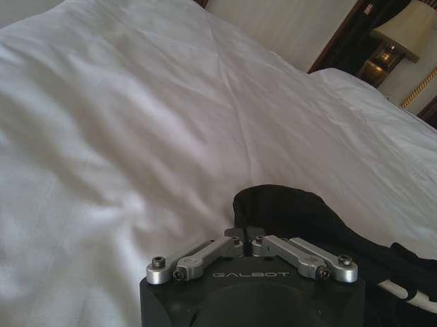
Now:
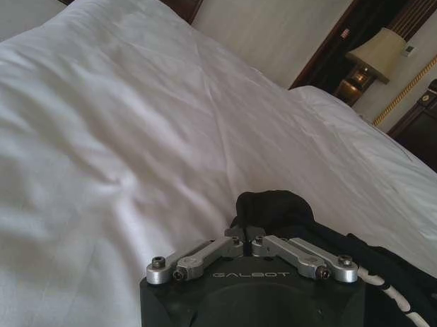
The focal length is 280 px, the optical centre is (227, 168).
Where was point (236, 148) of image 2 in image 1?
[260, 146]
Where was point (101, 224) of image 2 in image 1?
[95, 265]
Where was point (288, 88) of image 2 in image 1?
[308, 72]
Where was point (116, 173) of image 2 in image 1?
[116, 192]
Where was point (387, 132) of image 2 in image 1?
[418, 115]
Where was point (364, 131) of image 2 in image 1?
[394, 115]
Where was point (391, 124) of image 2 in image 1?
[421, 106]
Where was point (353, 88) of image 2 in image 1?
[379, 68]
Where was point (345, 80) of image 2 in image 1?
[369, 60]
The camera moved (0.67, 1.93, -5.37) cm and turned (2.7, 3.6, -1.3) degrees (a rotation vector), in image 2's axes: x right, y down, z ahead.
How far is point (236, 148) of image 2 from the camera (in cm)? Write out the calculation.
Match in image 1: (260, 146)
Lens distortion: small
Without the rotation = (260, 146) rotated by (-2.7, -3.6, 1.3) degrees = (243, 160)
Parallax in y = 160 - 148 = 12 px
Pixels from centre = 160 - 168 = -8 px
Depth = (focal length × move down - pixels from centre × move ahead) / parallax = (280 × 1.93 - (-8) × (-5.37)) / 12 = (540.4 - 42.96) / 12 = 497.44 / 12 = 41.5 cm
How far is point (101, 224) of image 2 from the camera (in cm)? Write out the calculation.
Match in image 1: (95, 265)
Lens distortion: small
Without the rotation = (95, 265) rotated by (-2.7, -3.6, 1.3) degrees = (68, 280)
Parallax in y = 280 - 224 = 56 px
Pixels from centre = 280 - 168 = 112 px
Depth = (focal length × move down - pixels from centre × move ahead) / parallax = (280 × 1.93 - 112 × (-5.37)) / 56 = (540.4 - (-601.44)) / 56 = 1141.84 / 56 = 20.4 cm
